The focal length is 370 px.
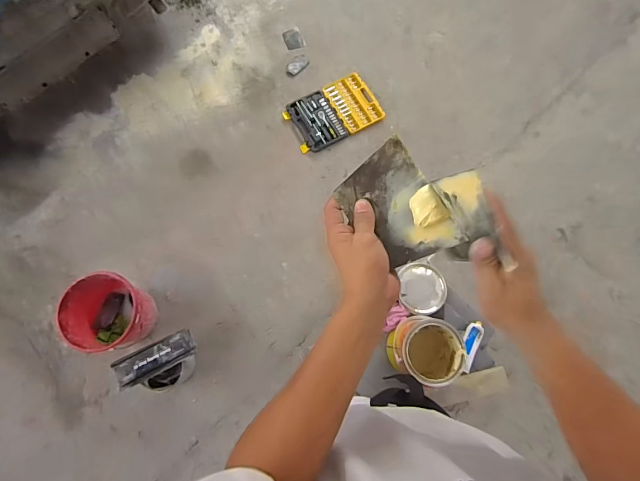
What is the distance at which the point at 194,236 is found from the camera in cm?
159.9

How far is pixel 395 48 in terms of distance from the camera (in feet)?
6.034

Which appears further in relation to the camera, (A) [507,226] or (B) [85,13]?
(B) [85,13]

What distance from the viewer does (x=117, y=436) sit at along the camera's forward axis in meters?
1.424

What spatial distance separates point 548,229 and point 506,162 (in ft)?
1.239

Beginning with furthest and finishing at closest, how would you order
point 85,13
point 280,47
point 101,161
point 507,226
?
1. point 280,47
2. point 101,161
3. point 85,13
4. point 507,226

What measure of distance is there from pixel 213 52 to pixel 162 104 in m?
0.388

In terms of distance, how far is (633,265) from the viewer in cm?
157.2

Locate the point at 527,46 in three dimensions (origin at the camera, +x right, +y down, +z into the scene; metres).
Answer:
(1.020, -0.954, 1.823)

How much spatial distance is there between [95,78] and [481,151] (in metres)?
1.885

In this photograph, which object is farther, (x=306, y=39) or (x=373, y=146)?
(x=306, y=39)

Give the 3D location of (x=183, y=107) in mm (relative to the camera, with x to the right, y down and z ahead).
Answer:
(-662, -645, 1798)

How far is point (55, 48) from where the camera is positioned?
121.8 centimetres

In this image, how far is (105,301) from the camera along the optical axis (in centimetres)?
139.8

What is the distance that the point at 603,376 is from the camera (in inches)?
13.82

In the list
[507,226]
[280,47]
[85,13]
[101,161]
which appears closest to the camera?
[507,226]

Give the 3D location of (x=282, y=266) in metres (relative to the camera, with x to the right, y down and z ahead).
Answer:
(-0.159, 0.111, 1.592)

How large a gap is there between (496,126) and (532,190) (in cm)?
35.8

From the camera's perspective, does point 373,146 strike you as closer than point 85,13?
No

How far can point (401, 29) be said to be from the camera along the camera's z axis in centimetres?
195.1

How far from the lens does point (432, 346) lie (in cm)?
104.9

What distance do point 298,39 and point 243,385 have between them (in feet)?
5.565

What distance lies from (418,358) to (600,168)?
1.458 meters
